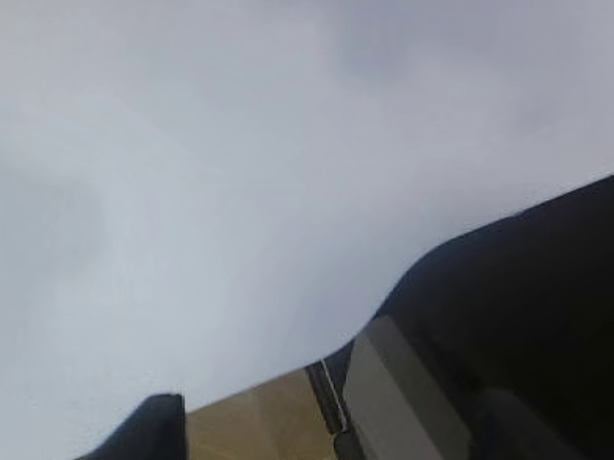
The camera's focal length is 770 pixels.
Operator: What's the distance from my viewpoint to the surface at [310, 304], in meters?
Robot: 0.286m
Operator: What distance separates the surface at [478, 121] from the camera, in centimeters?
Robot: 28.1cm
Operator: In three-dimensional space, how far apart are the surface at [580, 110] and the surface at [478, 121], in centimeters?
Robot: 3.8cm
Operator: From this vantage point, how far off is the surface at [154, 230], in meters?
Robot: 0.279m
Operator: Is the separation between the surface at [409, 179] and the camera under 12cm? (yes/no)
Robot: no
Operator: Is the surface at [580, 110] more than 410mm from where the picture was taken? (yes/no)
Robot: no
